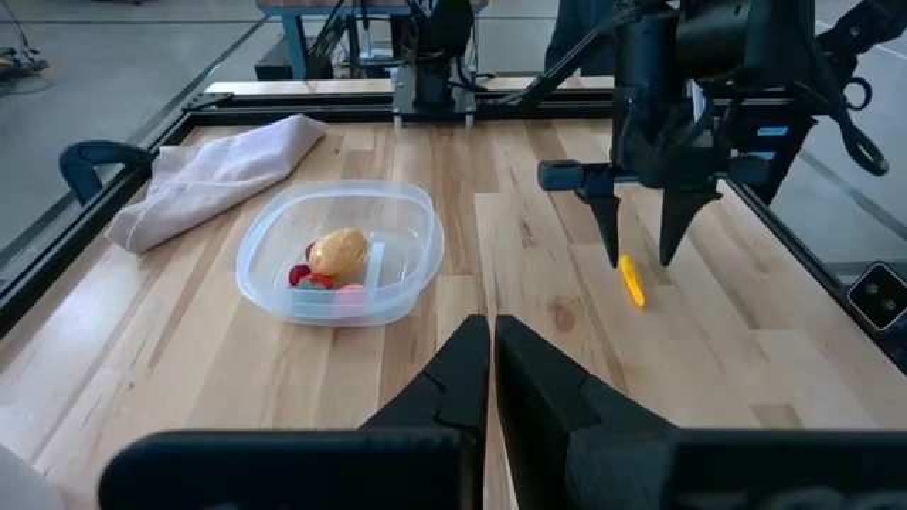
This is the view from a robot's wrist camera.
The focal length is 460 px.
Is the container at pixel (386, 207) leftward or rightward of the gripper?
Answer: left
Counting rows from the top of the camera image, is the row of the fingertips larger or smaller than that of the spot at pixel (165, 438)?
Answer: smaller
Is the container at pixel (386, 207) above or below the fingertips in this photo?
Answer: above
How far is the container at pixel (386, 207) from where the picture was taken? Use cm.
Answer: approximately 52 centimetres
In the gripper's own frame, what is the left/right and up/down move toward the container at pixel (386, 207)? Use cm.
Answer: 9 centimetres to the left; 7 centimetres down
